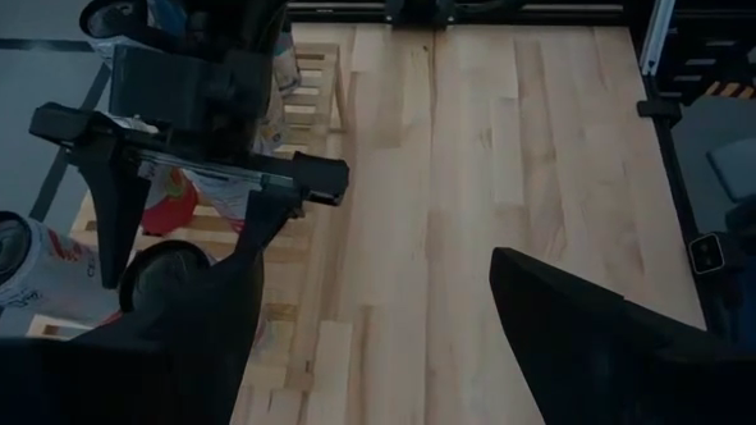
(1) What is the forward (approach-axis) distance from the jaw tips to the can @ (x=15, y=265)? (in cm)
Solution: 12.3
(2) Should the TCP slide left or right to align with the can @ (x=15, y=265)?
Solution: left
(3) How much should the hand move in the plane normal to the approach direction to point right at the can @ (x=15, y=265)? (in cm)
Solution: 21.4 to the left / 6.8 down
